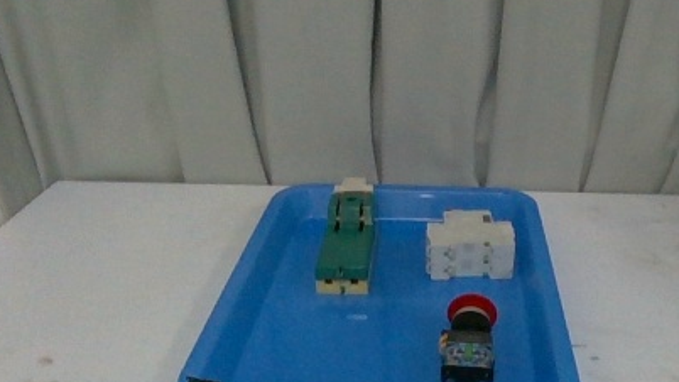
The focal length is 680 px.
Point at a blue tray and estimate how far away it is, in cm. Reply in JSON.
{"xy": [298, 355], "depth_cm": 50.8}
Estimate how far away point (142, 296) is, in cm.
57.2
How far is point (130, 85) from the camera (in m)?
0.684
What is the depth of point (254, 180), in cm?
74.0
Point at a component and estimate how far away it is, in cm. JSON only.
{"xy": [467, 244], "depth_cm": 58.2}
